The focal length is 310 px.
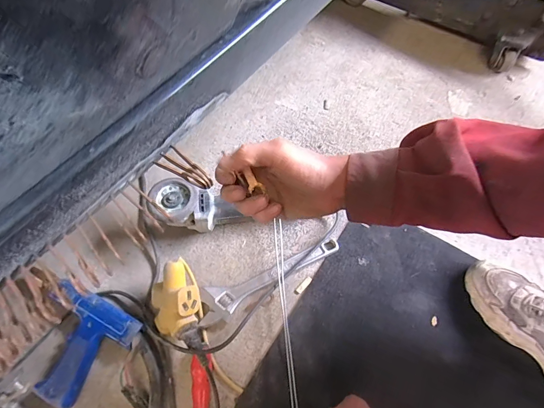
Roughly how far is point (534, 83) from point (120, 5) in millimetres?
1044

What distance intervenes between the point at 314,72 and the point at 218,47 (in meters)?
0.63

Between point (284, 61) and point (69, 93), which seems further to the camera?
point (284, 61)

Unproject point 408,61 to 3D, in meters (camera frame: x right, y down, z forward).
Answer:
(0.379, -0.396, 0.865)

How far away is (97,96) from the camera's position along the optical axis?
182 mm

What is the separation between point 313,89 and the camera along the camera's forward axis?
80.1 centimetres

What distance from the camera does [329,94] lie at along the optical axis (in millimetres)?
793

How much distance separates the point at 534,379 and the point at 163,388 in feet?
1.91

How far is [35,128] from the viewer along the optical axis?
16.0 cm

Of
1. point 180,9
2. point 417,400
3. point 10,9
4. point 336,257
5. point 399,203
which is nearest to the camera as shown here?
point 10,9

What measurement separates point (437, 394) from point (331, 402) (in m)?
0.16

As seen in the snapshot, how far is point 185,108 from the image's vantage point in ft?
0.88

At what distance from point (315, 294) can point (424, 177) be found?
0.35 meters

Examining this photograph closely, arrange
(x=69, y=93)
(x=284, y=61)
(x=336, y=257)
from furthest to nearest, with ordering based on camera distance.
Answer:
1. (x=284, y=61)
2. (x=336, y=257)
3. (x=69, y=93)

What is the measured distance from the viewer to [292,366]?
0.48m

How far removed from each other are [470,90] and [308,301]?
2.283 ft

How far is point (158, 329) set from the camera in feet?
1.65

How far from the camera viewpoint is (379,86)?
31.99 inches

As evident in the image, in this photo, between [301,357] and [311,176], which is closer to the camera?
[311,176]

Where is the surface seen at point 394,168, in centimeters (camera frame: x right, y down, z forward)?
(10.9, -3.1, 27.6)

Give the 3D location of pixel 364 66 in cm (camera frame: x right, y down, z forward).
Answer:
(25.2, -37.5, 84.9)

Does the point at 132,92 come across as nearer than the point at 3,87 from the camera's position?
No

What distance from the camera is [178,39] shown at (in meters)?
0.21
